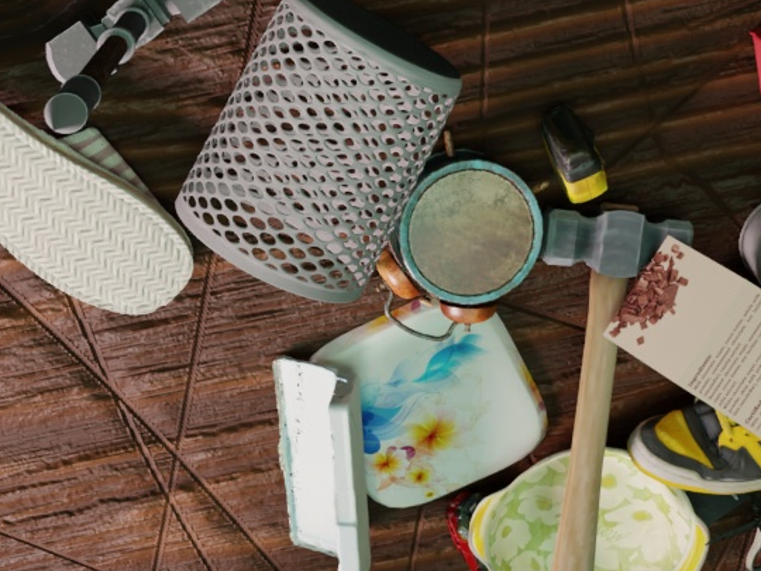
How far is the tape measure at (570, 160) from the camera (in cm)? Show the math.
Endpoints: (555, 104), (593, 201)
Physical size: about 8.1 cm
Size in pixels = sqrt((593 - 555)^2 + (201 - 104)^2) = 104 px
Focal length: about 1290 px
Distance from the camera = focal length * physical size / size in pixels = 1290 * 8.1 / 104 = 100.5 cm
